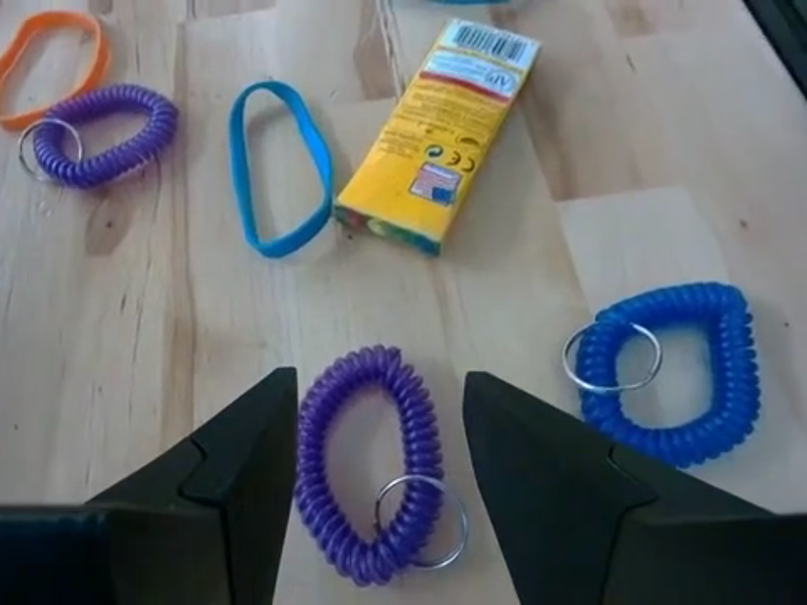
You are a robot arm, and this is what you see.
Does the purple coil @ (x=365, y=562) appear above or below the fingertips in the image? Below
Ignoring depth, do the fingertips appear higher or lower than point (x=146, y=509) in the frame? Higher
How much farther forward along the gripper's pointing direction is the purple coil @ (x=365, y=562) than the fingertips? 0.9 cm
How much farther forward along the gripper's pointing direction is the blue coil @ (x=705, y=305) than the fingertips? 4.6 cm
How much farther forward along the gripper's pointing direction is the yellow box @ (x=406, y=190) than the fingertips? 7.8 cm
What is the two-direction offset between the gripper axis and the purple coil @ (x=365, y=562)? Left 0.1 cm, down 5.1 cm
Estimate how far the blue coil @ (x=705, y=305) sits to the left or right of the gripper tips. Right 9.5 cm
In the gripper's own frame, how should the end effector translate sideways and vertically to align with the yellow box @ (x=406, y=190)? Right 1.4 cm, up 3.1 cm
